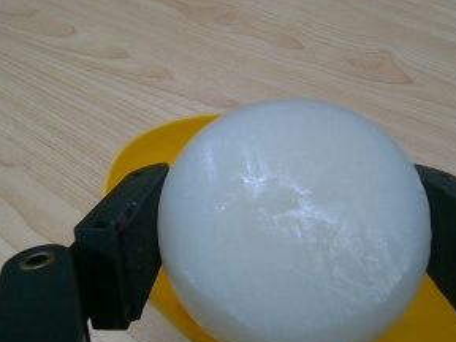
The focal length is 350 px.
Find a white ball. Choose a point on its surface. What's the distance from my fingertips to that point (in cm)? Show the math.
Where the fingertips would meet: at (284, 194), depth ≈ 11.2 cm
White ball: at (293, 219), depth ≈ 7.3 cm
Ahead = object depth - fingertip depth = 7.3 - 11.2 = -3.9 cm
Right of the fingertips ≈ -0.1 cm
Down from the fingertips ≈ 0.3 cm
Straight-line distance = √(ahead² + right² + down²) = √((-3.9)² + (-0.1)² + 0.3²) = 3.9 cm
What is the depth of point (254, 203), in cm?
7.5
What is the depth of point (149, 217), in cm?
8.0
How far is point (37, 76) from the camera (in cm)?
21.9
